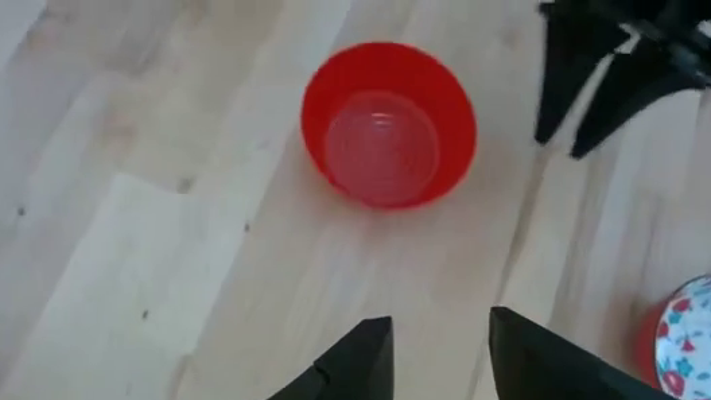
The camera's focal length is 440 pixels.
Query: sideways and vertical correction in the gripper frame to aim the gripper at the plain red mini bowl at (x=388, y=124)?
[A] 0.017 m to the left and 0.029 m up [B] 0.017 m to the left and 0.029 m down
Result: A
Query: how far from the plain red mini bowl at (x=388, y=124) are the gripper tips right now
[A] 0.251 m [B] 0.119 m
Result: A
